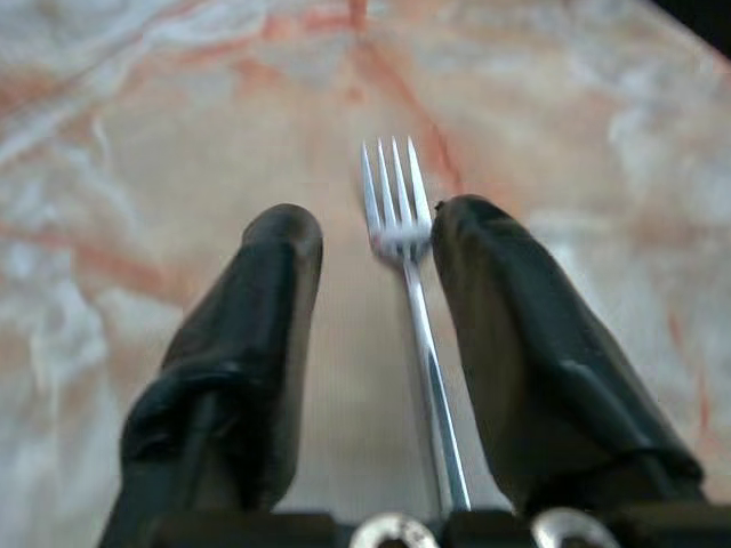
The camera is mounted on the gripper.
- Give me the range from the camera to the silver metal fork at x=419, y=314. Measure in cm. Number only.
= 15.4
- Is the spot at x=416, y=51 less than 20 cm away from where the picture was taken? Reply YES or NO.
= NO
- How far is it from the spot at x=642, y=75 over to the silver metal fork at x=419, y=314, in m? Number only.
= 0.194
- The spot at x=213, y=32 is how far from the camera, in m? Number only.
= 0.349
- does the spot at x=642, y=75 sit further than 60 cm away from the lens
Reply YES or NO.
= NO
